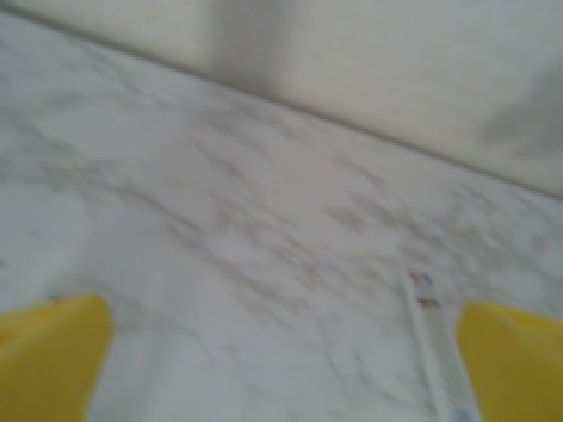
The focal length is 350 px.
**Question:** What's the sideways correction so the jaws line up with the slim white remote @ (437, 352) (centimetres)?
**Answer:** 17.6 right

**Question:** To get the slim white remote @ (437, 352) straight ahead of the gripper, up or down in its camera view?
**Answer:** down

